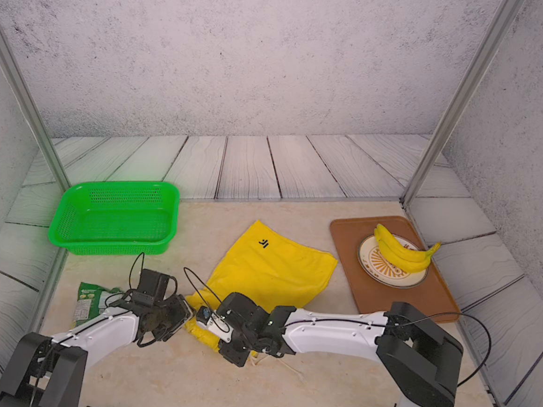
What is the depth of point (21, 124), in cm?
97.9
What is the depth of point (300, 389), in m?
0.835
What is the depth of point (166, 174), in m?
1.185
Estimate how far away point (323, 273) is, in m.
0.997
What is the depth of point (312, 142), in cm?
110.0
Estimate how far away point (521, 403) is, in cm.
80.9
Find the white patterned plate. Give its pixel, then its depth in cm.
(372, 260), 105.8 cm
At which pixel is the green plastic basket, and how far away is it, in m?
(89, 218), 1.180 m
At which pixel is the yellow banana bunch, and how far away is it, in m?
(417, 261), 1.006 m
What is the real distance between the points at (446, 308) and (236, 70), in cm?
86.5
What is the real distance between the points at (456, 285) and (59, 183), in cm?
125.4
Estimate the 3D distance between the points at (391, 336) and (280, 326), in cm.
18.6
